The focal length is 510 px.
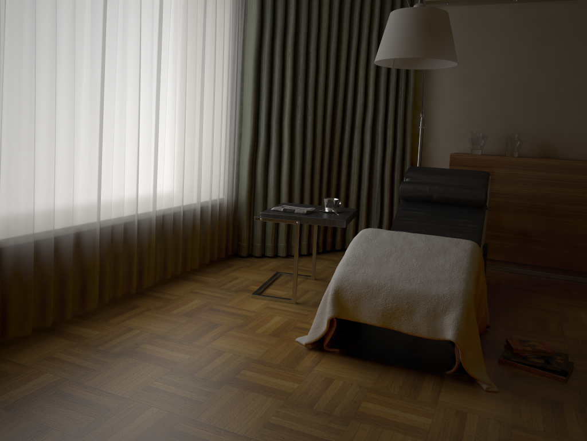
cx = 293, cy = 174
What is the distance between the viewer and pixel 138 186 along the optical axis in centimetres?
287

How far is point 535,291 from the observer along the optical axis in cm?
347

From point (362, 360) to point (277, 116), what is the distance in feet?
7.01

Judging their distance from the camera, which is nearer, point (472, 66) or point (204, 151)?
point (204, 151)

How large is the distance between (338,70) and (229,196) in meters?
1.37

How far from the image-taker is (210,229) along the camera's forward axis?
3.69 meters

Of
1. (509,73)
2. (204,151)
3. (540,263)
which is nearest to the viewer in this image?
(204,151)

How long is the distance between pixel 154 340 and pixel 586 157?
359 centimetres

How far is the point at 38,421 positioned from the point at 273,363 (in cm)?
92

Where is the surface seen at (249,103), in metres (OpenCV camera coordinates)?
(-0.33, -0.55, 3.87)

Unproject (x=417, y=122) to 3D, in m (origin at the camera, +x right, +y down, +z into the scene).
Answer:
(1.13, -0.48, 4.60)

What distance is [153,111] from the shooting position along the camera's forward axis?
117 inches

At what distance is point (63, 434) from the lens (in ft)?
5.34

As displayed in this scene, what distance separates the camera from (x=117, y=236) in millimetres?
2781

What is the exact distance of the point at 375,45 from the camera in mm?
4217

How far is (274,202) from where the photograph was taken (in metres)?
3.98

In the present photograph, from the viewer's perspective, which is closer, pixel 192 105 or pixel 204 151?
pixel 192 105

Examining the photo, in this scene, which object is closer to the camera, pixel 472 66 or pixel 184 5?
pixel 184 5

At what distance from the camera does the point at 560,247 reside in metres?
3.80

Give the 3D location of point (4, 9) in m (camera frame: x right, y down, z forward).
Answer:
(-1.19, -0.68, 2.08)

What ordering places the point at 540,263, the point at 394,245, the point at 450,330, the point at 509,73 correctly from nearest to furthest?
the point at 450,330 → the point at 394,245 → the point at 540,263 → the point at 509,73

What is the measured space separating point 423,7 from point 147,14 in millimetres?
1529

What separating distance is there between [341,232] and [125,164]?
2125 millimetres
